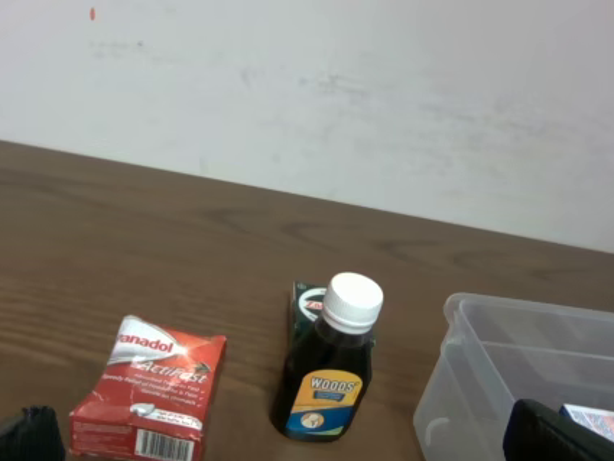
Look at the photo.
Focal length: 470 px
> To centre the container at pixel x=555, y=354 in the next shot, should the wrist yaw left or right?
Right
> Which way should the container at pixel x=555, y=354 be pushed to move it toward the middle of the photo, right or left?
Left
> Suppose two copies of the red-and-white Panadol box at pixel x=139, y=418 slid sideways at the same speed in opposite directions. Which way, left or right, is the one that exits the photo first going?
Left
